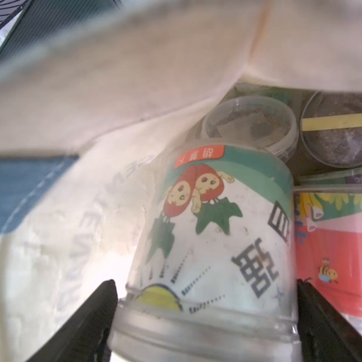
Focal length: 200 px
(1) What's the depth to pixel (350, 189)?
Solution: 9.6 cm
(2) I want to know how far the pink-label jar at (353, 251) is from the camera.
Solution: 9.1 cm
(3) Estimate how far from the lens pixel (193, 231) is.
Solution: 8.1 cm
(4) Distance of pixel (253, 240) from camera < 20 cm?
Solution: yes
